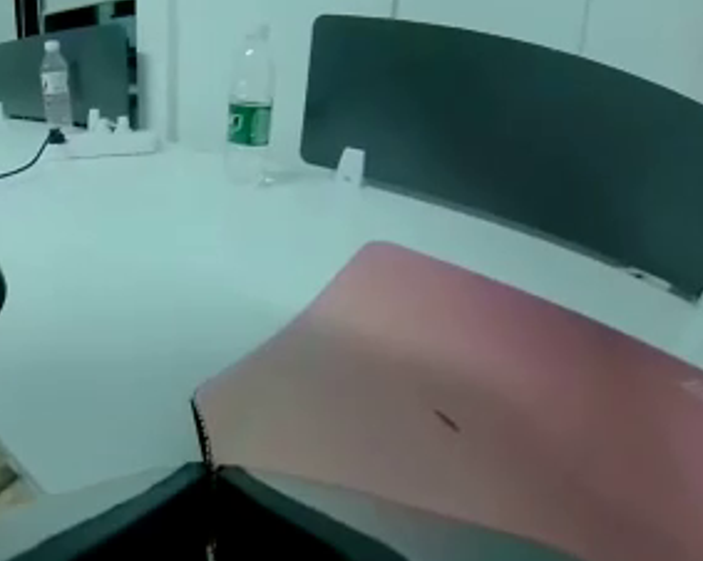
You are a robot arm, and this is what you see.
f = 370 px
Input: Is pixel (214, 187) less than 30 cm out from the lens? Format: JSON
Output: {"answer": false}
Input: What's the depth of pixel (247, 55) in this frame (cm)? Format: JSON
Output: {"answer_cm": 45.0}
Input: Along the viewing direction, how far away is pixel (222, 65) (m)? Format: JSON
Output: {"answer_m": 0.693}
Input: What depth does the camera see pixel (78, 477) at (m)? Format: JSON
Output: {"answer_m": 0.141}
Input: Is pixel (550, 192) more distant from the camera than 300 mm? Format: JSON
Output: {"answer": true}
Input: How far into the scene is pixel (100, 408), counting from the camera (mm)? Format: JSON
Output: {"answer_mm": 179}
